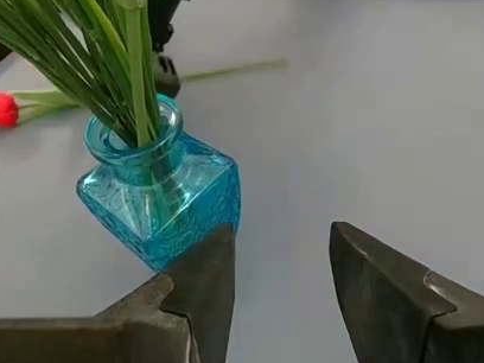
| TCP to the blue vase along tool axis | 7.5 cm. |
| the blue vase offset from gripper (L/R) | 5.2 cm to the left. |
